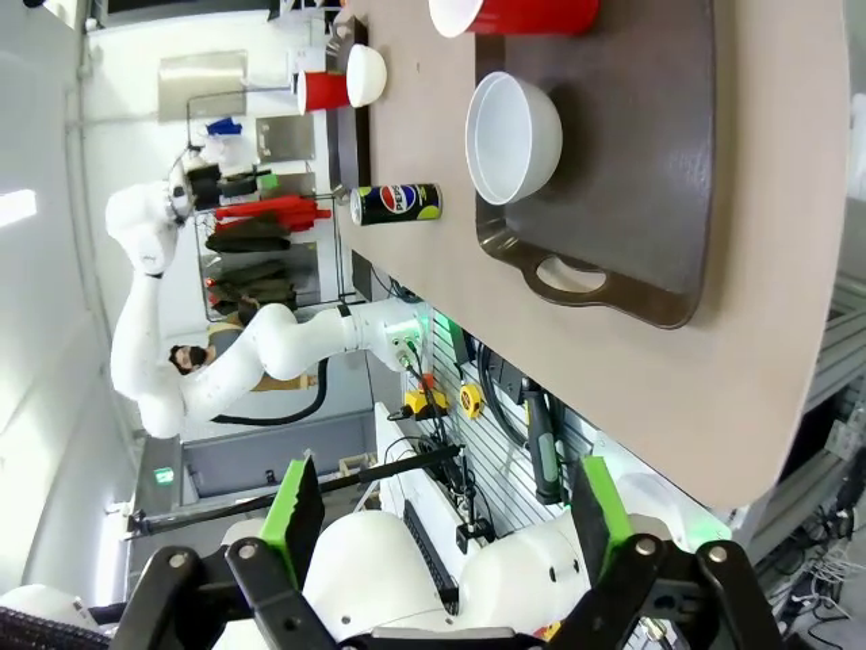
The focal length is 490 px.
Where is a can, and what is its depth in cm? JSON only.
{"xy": [389, 203], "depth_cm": 61.8}
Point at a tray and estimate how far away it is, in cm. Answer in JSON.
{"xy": [624, 209], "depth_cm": 34.2}
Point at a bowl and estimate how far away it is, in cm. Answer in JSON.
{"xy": [512, 121], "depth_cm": 41.2}
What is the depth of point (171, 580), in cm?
8.3
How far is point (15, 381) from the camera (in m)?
2.157
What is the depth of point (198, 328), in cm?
429.4
